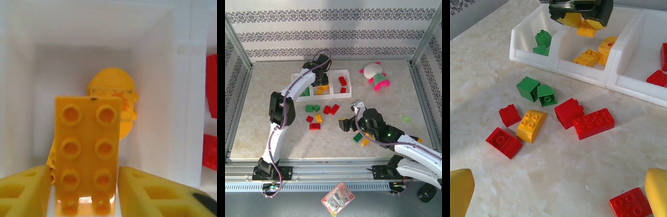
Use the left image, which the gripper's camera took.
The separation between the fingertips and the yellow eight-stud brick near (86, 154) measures 0.6in.
